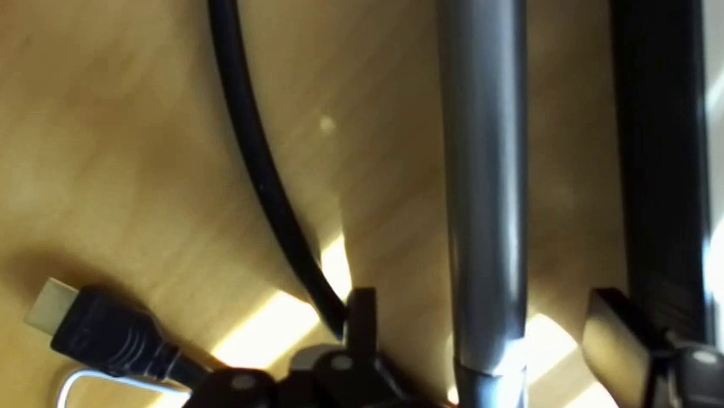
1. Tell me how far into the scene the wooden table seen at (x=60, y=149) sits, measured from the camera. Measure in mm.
Roughly 175 mm.
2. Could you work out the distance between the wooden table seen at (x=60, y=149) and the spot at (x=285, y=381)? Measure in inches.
Roughly 3.9 in.
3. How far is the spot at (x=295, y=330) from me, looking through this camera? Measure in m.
Roughly 0.182 m.
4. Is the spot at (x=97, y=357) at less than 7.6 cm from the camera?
No.
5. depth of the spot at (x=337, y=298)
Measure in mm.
Roughly 179 mm.
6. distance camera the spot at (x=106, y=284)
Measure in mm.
Roughly 180 mm.
